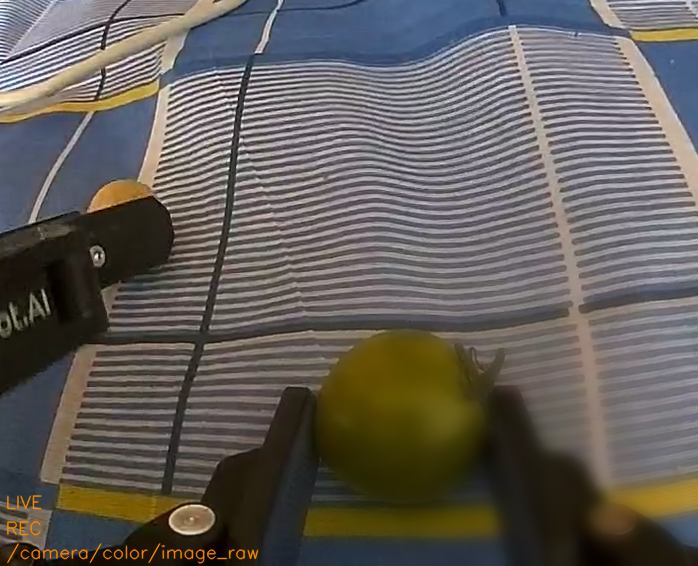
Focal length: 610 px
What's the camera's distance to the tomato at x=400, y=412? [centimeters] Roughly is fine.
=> 10
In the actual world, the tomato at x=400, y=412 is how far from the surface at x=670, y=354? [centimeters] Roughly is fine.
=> 6
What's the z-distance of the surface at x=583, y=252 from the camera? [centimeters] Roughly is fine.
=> 14
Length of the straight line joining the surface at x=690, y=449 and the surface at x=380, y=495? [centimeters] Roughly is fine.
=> 6
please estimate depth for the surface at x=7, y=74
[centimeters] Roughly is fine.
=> 25
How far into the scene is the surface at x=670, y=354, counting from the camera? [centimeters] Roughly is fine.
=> 12
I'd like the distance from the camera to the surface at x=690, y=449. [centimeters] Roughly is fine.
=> 11
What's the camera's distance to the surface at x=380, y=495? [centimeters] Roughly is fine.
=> 11
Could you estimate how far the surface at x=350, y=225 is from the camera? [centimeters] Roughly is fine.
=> 16
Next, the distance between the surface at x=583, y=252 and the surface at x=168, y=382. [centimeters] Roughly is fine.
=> 11
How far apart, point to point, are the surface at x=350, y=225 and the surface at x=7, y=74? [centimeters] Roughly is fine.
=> 21
